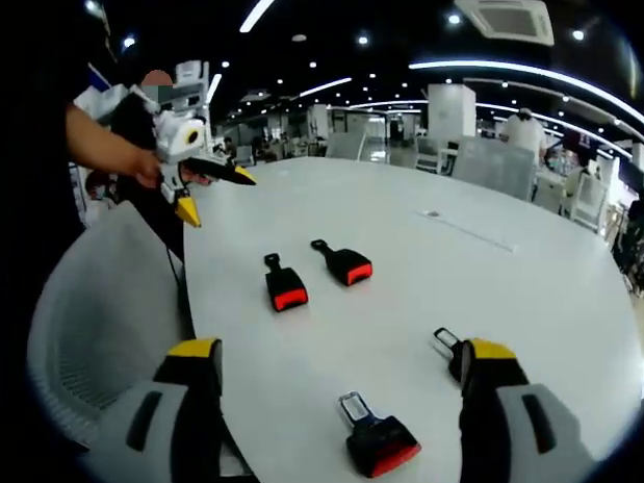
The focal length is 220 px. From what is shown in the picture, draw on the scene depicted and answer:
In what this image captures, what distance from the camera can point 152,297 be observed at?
0.248m

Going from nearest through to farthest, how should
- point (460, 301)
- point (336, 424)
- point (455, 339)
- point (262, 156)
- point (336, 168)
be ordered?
point (336, 424) → point (455, 339) → point (460, 301) → point (336, 168) → point (262, 156)

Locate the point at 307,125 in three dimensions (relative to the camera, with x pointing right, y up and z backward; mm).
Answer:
(-449, 3363, -5757)

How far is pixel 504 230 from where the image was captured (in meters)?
0.466

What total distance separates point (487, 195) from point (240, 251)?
0.982m

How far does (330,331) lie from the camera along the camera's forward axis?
0.836ft

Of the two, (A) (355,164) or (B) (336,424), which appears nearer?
(B) (336,424)

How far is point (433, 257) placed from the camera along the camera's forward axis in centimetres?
37.9

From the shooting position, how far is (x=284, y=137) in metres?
5.617

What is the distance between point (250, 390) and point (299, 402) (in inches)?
2.12

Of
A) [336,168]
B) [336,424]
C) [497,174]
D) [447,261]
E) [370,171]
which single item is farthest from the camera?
[336,168]

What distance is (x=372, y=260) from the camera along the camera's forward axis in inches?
15.14

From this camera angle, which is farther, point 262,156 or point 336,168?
point 262,156

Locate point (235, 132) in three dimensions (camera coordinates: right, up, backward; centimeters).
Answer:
(-251.8, 314.0, -547.2)

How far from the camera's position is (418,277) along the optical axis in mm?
332

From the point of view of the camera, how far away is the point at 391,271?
0.353 metres

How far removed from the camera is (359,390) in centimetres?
18.1

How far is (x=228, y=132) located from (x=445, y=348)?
6.767 meters

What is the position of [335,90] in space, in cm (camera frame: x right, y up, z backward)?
(33.7, 435.5, -524.3)

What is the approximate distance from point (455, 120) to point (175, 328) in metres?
5.272

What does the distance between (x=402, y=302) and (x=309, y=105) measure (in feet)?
22.400

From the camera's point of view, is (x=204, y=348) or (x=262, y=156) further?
(x=262, y=156)

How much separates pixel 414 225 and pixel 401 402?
1.394 feet
